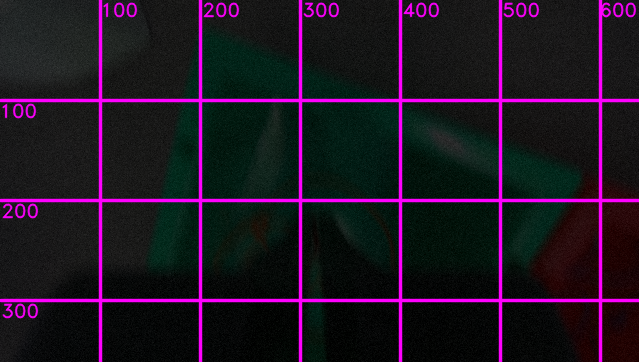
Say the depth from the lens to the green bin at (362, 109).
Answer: 94 mm
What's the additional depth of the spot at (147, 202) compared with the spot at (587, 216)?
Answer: 100 mm
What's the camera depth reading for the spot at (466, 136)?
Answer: 95 mm
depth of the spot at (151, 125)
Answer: 183 mm
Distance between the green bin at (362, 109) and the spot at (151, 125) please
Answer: 140 mm
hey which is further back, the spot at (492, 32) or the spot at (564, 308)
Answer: the spot at (492, 32)
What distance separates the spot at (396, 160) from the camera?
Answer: 175 mm
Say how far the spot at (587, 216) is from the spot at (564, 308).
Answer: 85 mm
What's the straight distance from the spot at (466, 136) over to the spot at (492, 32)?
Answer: 96 mm
